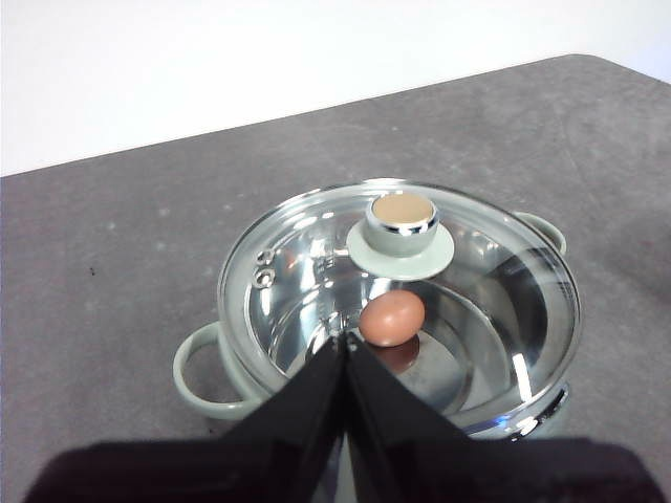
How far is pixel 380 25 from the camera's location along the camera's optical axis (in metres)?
0.823

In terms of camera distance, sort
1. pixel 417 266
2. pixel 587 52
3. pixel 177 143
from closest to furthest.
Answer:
1. pixel 417 266
2. pixel 177 143
3. pixel 587 52

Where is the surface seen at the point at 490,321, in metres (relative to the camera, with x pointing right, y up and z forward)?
(0.120, -0.056, 0.389)

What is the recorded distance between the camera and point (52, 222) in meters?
0.609

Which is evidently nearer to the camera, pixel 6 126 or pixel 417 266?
pixel 417 266

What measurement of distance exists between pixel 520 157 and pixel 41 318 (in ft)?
2.148

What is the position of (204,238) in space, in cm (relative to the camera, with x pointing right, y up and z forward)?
(-16.9, 1.7, 58.2)

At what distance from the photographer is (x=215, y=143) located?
2.512 feet

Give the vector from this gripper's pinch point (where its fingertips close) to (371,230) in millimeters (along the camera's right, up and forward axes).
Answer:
(17, 41, 161)

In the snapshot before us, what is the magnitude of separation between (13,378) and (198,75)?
0.496 m

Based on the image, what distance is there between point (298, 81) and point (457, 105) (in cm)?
29.1

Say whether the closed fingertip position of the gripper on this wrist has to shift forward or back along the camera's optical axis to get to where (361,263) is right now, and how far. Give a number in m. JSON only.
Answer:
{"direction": "forward", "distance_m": 0.167}

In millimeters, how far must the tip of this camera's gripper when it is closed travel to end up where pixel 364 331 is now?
264

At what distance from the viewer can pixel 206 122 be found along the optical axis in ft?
2.572

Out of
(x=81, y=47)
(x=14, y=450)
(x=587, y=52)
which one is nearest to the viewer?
(x=14, y=450)

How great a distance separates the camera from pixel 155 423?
1.305 ft

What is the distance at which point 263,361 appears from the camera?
0.915 ft

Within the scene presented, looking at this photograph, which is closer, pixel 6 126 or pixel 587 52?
pixel 6 126

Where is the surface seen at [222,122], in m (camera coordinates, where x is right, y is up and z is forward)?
(-0.202, 0.218, 0.798)

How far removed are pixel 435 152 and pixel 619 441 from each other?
477 millimetres

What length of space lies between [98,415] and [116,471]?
410 millimetres

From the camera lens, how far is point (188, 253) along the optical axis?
562 millimetres

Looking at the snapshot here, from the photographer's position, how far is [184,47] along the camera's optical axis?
700mm

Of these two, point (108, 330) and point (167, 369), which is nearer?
point (167, 369)

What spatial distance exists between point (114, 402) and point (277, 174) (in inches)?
15.17

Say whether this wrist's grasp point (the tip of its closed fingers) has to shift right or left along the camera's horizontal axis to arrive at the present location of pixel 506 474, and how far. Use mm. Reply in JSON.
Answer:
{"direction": "right", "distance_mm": 18}

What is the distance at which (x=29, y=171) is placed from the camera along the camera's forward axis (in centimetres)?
70.5
